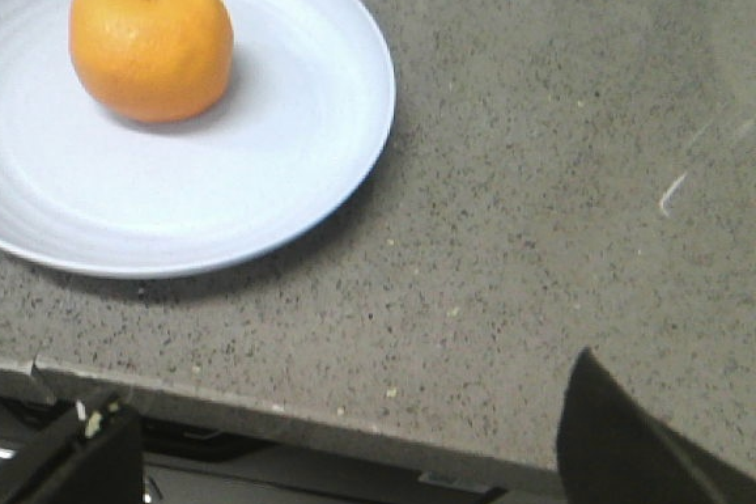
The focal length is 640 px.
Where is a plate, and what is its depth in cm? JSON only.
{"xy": [260, 153], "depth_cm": 31.6}
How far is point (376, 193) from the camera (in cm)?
31.6
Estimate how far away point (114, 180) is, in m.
0.300
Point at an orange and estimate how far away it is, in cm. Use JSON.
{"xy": [151, 42], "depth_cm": 27.3}
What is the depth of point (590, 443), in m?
0.103
